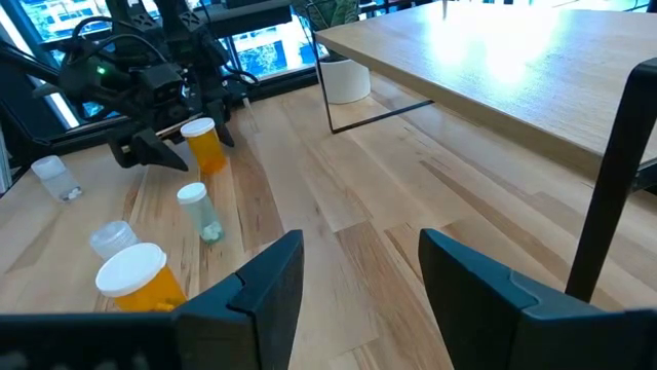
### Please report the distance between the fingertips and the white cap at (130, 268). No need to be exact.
roughly 20 centimetres

